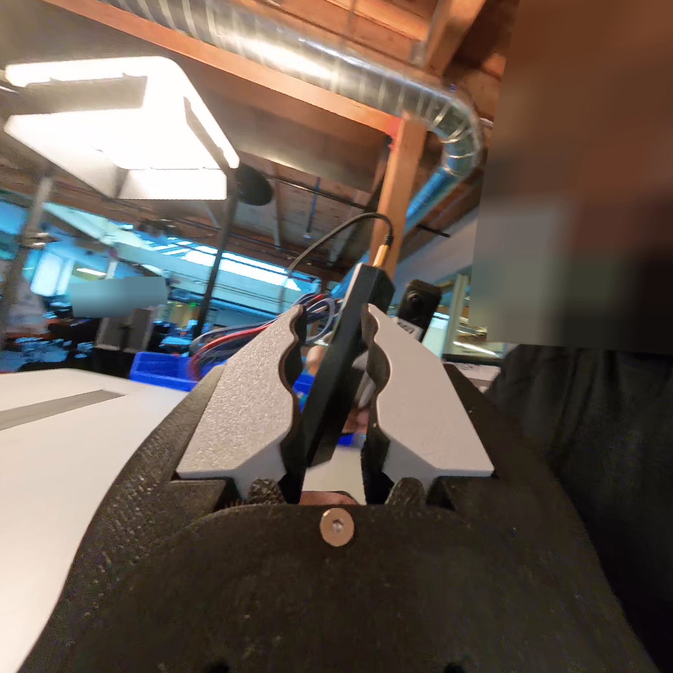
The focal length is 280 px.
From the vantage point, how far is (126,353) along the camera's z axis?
1.706 m

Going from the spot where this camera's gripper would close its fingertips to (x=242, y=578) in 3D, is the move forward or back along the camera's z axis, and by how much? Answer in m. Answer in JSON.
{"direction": "back", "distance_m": 0.108}

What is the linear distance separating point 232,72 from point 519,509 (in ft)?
9.286

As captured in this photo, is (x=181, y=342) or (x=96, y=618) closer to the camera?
(x=96, y=618)

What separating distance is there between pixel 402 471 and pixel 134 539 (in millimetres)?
56

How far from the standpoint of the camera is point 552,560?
4.9 centimetres

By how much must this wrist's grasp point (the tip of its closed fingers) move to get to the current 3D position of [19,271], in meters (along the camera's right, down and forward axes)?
(-0.574, -0.102, 0.358)

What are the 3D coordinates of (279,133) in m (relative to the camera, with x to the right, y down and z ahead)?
(-0.436, -1.563, 2.173)

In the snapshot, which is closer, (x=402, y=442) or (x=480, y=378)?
(x=402, y=442)

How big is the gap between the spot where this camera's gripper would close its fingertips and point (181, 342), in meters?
5.103

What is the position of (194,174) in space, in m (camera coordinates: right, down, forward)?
(-0.295, -0.337, 0.588)

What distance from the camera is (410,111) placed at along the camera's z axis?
1.740 m

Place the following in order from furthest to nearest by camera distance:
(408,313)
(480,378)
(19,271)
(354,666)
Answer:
(480,378) → (19,271) → (408,313) → (354,666)

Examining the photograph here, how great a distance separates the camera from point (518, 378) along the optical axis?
0.375 meters

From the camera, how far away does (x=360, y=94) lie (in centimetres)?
170.7

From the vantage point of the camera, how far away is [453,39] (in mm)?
1700

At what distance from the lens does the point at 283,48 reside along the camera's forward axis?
1565mm

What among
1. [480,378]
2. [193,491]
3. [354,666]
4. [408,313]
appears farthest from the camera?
[480,378]

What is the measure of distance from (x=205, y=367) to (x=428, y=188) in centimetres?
269.4

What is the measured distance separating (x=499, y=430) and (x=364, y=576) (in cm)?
4.9

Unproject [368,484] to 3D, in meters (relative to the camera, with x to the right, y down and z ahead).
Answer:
(0.037, 0.171, 0.326)

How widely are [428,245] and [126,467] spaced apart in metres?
4.744

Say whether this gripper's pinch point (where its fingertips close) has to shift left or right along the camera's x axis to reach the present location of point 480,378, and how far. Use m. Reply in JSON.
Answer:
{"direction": "right", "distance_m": 0.394}

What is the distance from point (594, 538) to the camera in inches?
9.89

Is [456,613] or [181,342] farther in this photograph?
[181,342]

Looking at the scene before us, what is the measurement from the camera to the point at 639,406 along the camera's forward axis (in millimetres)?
252

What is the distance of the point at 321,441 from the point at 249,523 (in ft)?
0.527
